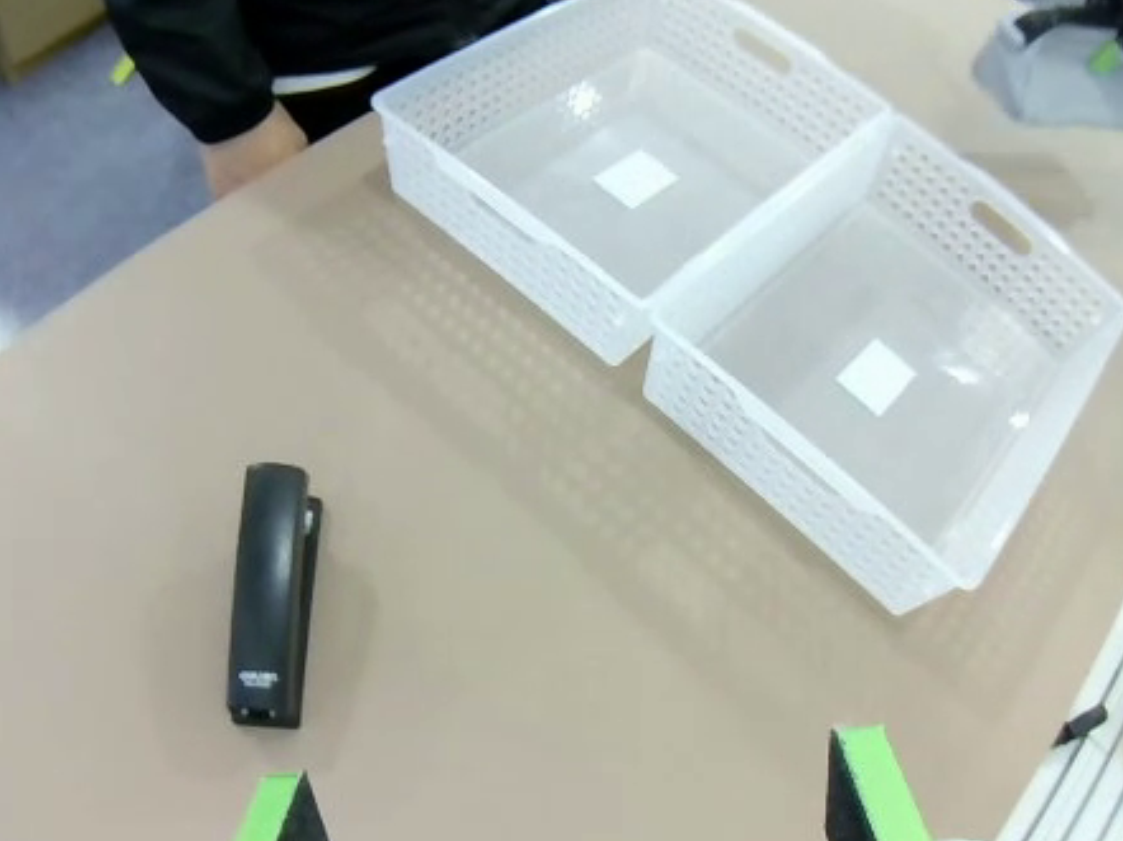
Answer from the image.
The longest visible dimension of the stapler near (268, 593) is 12 cm.
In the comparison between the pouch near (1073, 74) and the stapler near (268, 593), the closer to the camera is the stapler.
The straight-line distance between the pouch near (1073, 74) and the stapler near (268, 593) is 70 cm.
